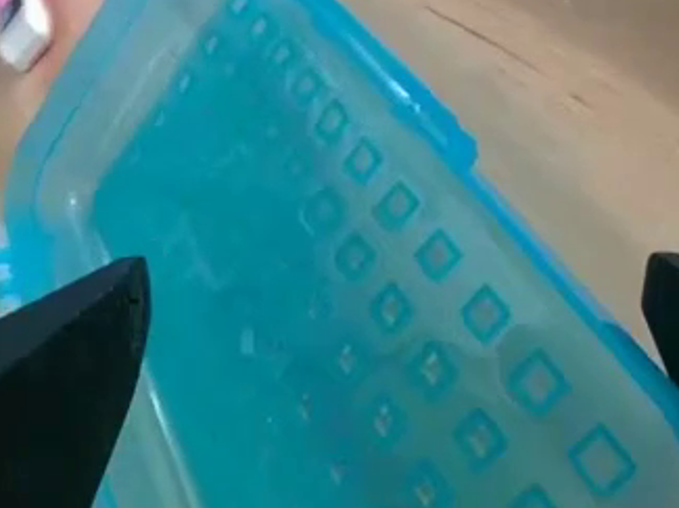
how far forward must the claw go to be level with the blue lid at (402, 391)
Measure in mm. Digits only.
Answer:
37
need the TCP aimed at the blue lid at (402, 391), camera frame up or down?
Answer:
down
